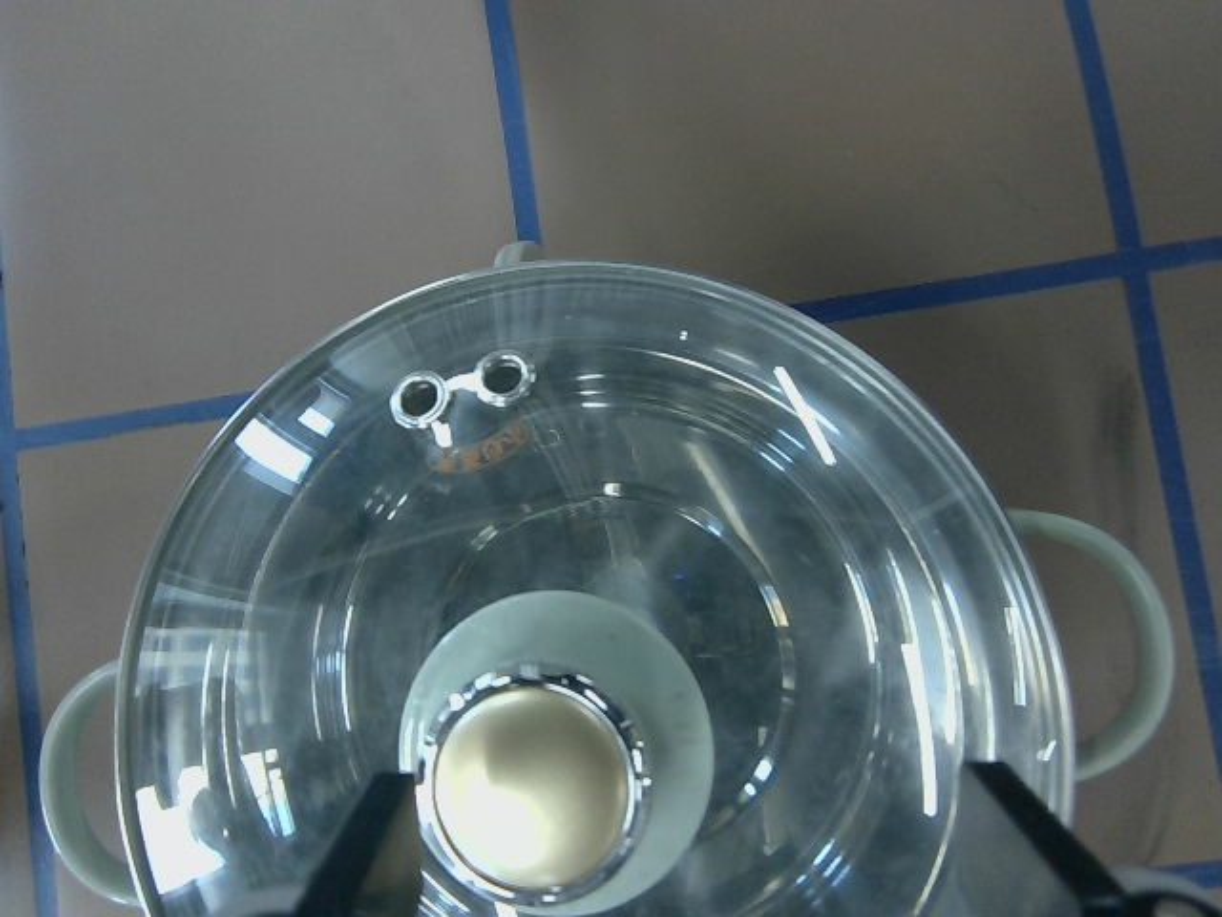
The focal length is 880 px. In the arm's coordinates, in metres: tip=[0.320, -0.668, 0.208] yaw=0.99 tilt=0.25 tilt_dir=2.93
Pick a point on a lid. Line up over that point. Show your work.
Lid: pixel (659, 640)
Spot straight below the gripper: (685, 752)
Offset right in the image ≈ -0.005 m
Offset up in the image ≈ 0.023 m
Image right, in the arm's axes = (cos(yaw), sin(yaw)) = (cos(0.99), sin(0.99)) = (0.549, 0.836)
Image up, in the arm's axes = (-sin(yaw), cos(yaw)) = (-0.836, 0.549)
Move = offset right × image right + offset up × image up = -0.005 × (0.549, 0.836) + 0.023 × (-0.836, 0.549) = (-0.022, 0.008) m
New position = tip + move = (0.320, -0.668) + (-0.022, 0.008) = (0.298, -0.660) m
Distance to move = √((-0.022)² + 0.008²) = 0.023 m
Lined up before moving (within 0.02 m)? 0.023 ≥ 0.02, so no
